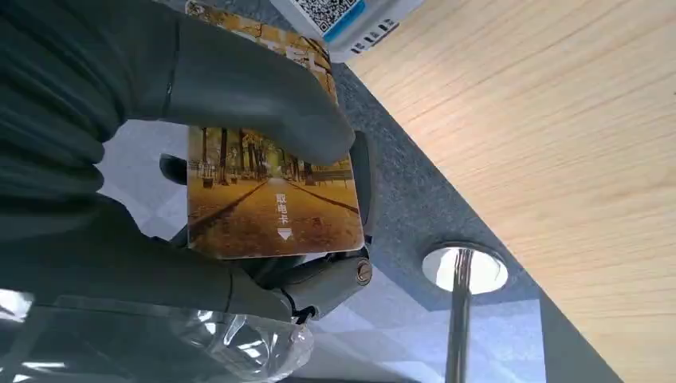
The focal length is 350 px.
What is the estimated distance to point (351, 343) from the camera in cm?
236.0

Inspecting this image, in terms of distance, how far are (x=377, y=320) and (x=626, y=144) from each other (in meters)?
1.995

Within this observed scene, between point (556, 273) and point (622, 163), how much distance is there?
0.323 ft

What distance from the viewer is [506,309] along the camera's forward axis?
1.558 m

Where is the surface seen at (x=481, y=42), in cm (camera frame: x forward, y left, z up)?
(13.7, -5.7, 6.1)

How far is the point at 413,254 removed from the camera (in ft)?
4.811

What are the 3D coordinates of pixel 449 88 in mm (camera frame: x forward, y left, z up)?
(155, -49, 47)

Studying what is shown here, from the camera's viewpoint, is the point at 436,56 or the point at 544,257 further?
the point at 544,257

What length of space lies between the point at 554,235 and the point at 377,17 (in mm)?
168

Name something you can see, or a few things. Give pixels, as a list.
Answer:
- card (272, 200)

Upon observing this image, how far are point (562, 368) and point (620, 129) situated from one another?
865mm

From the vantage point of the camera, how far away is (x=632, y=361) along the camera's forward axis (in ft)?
0.929

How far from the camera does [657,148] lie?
15.1 cm

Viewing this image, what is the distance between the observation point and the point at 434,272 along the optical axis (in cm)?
146.7

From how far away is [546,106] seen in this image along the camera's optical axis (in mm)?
150

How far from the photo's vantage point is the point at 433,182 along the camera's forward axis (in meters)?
1.148

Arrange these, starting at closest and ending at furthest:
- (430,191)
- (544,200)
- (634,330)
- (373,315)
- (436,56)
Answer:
(436,56) < (544,200) < (634,330) < (430,191) < (373,315)

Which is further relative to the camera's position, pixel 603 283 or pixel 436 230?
pixel 436 230
